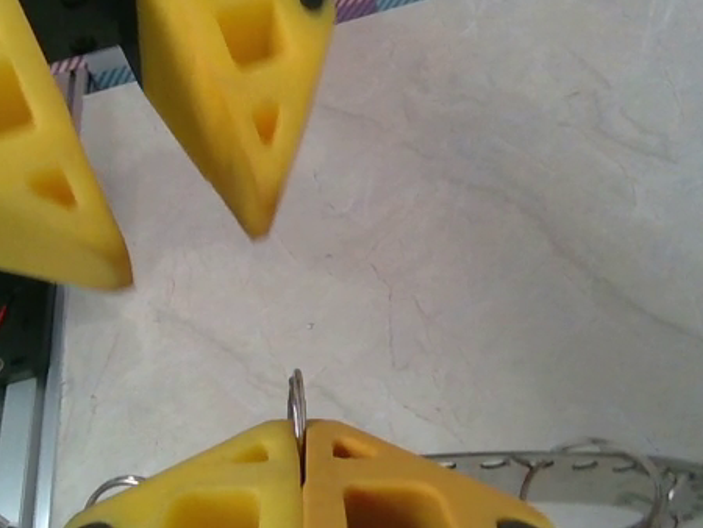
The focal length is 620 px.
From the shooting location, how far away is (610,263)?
420mm

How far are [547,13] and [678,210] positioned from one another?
0.281 meters

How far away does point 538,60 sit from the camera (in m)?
0.572

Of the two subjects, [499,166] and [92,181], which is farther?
[499,166]

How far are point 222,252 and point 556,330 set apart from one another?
0.241 metres

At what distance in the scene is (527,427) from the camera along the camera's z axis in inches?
14.00

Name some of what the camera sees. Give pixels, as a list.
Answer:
- small wire clip (296, 397)

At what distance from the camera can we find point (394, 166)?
1.656ft

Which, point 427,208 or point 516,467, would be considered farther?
point 427,208

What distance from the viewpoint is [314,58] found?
9.9 cm

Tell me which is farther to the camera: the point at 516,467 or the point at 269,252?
the point at 269,252

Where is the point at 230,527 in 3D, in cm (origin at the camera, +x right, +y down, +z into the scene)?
(-1.4, 3.1, 7.3)

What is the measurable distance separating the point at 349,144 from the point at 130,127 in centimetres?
22.7

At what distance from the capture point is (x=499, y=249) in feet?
1.434

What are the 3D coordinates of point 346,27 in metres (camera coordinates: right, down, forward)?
(-0.006, -0.257, 0.655)

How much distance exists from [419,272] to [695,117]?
0.262 m

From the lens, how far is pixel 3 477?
36.6cm

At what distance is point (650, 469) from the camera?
1.101ft
